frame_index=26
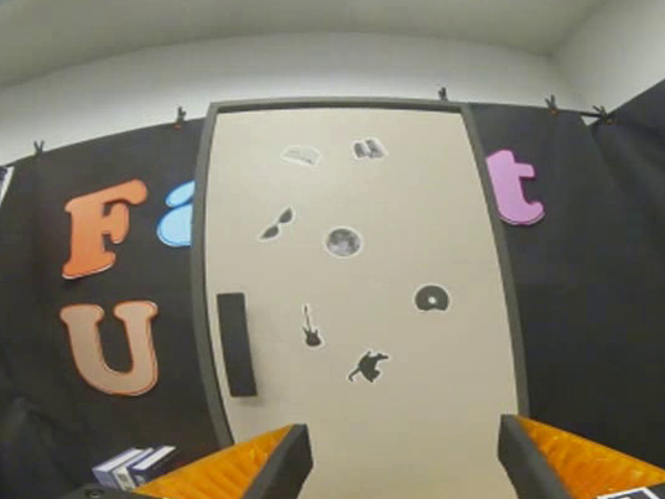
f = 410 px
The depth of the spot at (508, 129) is 1125 mm.
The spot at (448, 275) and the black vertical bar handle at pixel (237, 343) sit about 278 mm from each other.
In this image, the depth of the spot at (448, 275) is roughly 500 mm.
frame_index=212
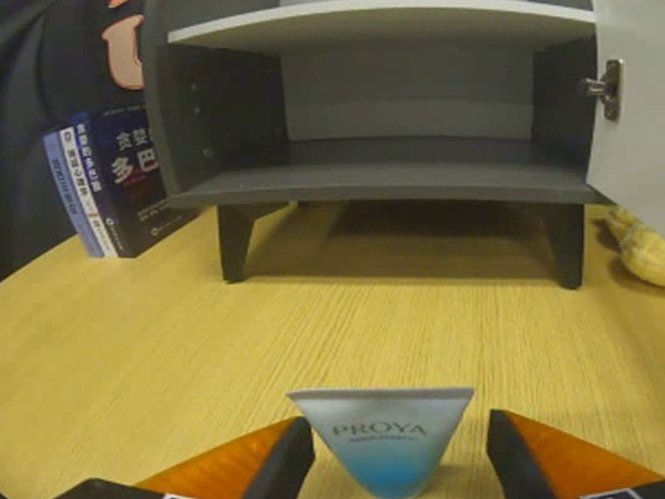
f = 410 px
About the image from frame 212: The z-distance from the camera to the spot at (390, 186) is 221 mm.
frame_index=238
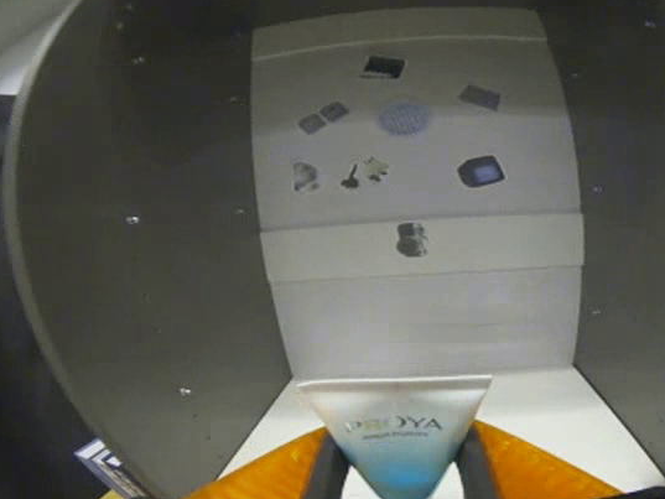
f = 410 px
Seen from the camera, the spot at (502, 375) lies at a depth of 437 mm.
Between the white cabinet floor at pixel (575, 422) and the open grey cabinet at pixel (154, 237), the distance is 416 mm.
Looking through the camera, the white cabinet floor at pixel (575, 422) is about 303 mm away.
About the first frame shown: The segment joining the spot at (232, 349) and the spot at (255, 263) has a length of 123 mm.
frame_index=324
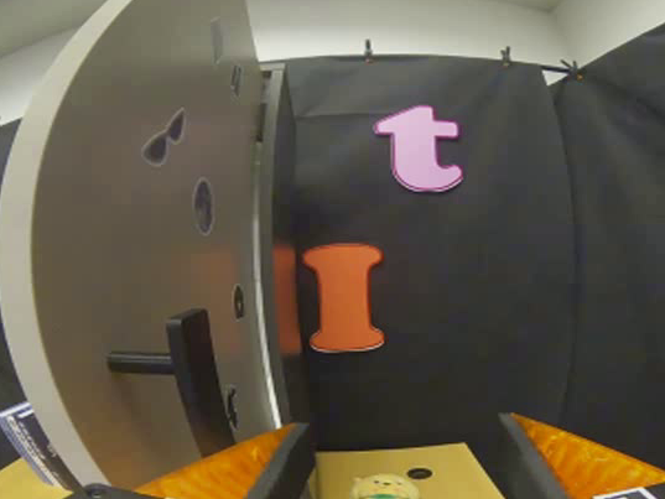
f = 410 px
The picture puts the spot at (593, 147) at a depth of 904 mm.
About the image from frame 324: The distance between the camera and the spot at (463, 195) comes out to 981 mm.
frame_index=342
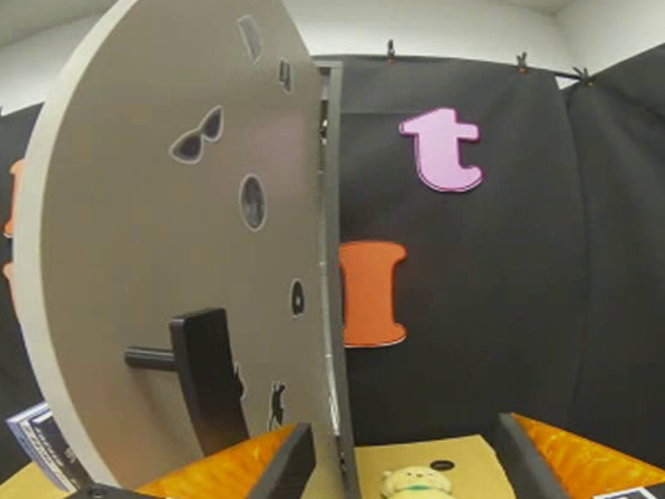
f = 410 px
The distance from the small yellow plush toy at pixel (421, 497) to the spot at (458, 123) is 1029 mm.
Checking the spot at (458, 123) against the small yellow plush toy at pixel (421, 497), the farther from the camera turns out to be the spot at (458, 123).
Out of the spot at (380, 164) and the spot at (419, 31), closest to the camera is the spot at (380, 164).
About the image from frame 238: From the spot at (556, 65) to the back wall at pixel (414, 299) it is 366 mm.
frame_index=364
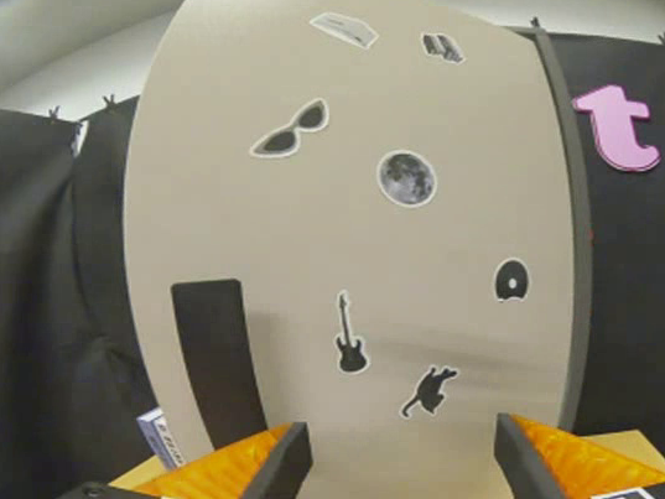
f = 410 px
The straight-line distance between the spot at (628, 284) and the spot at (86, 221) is 1648 mm.
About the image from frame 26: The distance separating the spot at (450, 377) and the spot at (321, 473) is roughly 212 mm.
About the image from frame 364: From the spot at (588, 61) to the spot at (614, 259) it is 598 mm.
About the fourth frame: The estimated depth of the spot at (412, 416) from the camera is 953 mm.
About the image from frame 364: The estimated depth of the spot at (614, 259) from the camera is 769 mm.
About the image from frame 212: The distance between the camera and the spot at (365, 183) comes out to 227 mm.
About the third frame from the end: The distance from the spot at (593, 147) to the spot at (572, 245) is 322 mm.
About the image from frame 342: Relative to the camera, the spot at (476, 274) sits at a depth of 992 mm.
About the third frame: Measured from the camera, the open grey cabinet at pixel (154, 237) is 288 mm away.
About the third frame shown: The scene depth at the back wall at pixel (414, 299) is 458 mm.
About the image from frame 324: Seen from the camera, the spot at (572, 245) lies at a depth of 960 mm.
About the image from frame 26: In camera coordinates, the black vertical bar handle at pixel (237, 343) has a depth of 450 mm.
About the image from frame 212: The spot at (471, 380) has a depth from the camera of 180 mm.
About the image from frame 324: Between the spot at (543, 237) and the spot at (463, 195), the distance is 247 mm.
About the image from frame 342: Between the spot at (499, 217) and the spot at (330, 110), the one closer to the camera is the spot at (330, 110).
